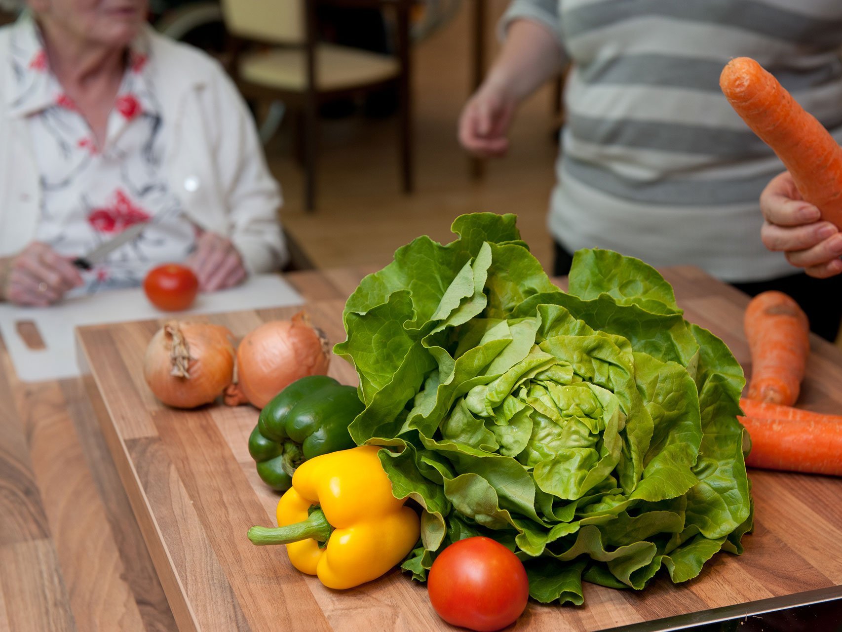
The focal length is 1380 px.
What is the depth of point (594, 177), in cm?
163.5
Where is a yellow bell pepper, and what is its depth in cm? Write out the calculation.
Location: (343, 520)
Edges: (250, 528), (418, 522)
Size in the image = √((418 - 250)² + (528 - 522)²) = 168 px
Real size ≈ 11.8 cm
Distance = focal length · real size / size in the image = 1380 · 11.8 / 168 = 96.9 cm
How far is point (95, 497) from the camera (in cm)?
121.5
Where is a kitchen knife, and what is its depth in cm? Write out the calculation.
Location: (108, 246)
Edges: (76, 266), (147, 221)
Size in the image = √((147 - 76)² + (266 - 221)²) = 84 px
Real size ≈ 10.2 cm
Distance = focal length · real size / size in the image = 1380 · 10.2 / 84 = 167.6 cm
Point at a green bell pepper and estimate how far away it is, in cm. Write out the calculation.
Location: (302, 427)
Edges: (257, 468), (352, 386)
Size in the image = √((352 - 257)² + (468 - 386)²) = 125 px
Real size ≈ 9.6 cm
Distance = focal length · real size / size in the image = 1380 · 9.6 / 125 = 106.0 cm
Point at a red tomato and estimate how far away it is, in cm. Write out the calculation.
Location: (171, 287)
Edges: (143, 285), (198, 289)
Size in the image = √((198 - 143)² + (289 - 285)²) = 55 px
Real size ≈ 6.0 cm
Distance = focal length · real size / size in the image = 1380 · 6.0 / 55 = 150.5 cm
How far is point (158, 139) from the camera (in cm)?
175.8
